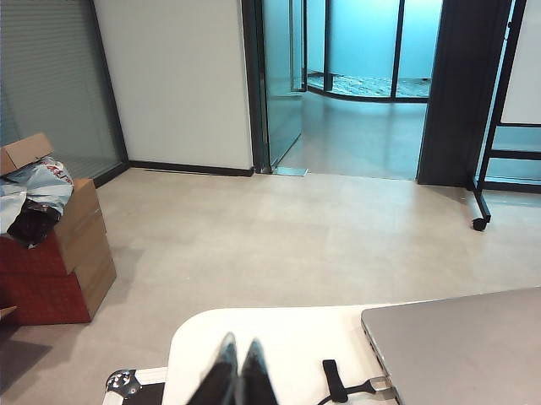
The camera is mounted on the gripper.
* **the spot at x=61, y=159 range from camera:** 7.3 feet
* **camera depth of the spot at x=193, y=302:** 4.8 feet
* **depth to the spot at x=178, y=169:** 8.9 feet
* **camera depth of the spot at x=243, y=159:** 8.4 feet
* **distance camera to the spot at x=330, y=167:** 8.7 feet
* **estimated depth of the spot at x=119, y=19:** 7.7 feet
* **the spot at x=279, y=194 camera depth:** 7.6 feet
